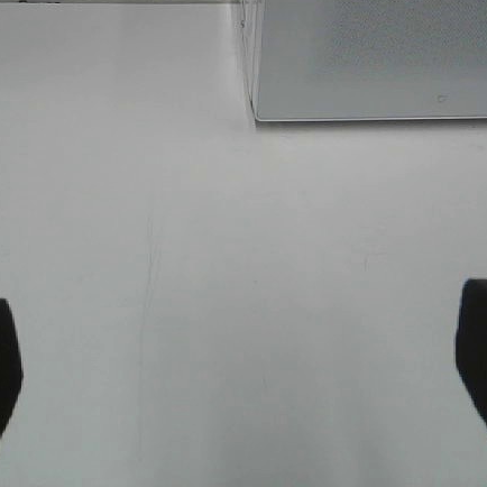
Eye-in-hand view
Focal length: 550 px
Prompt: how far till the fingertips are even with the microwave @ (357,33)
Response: 37.3 centimeters

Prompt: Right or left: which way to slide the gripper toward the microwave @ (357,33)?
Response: Right

